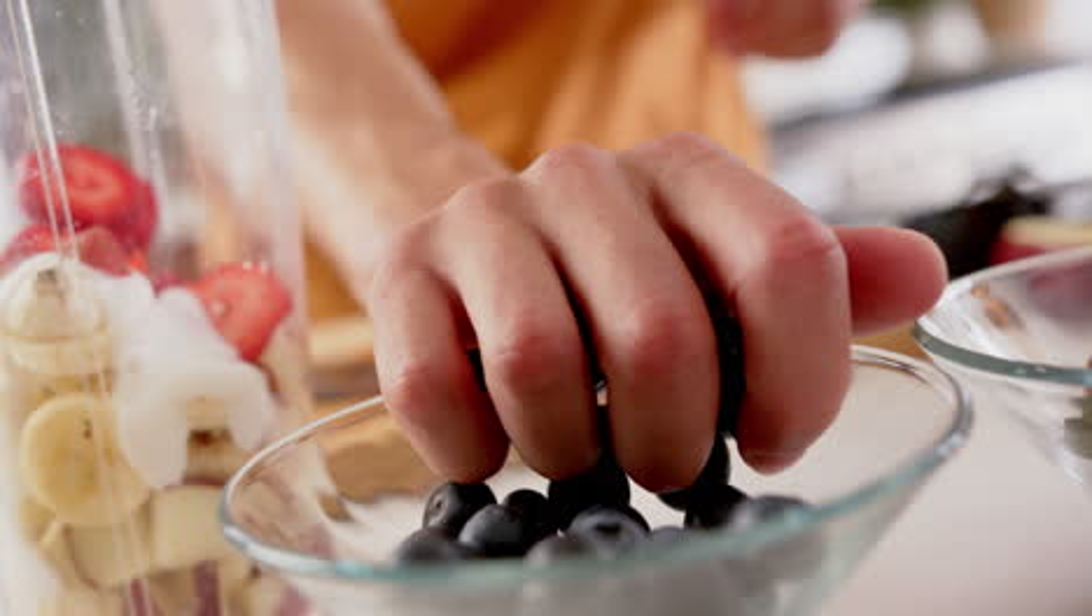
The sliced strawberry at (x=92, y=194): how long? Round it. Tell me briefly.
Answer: That's around 3 cm.
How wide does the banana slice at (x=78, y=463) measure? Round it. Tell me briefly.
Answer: About 3 cm.
